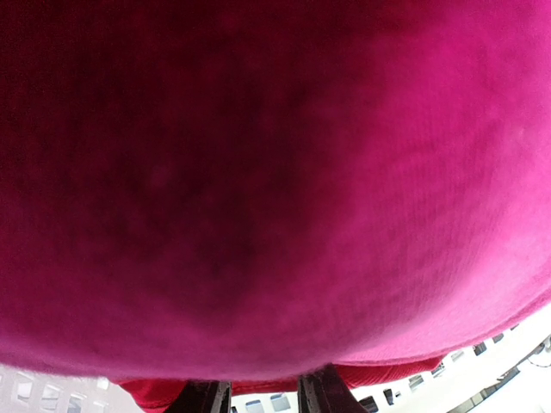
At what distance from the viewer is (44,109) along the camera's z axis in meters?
0.045

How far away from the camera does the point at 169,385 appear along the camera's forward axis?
0.323ft

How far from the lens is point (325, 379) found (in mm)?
67

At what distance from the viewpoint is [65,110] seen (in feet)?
0.151

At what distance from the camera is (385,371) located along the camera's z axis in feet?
0.318

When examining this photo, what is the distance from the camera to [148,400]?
0.095 metres
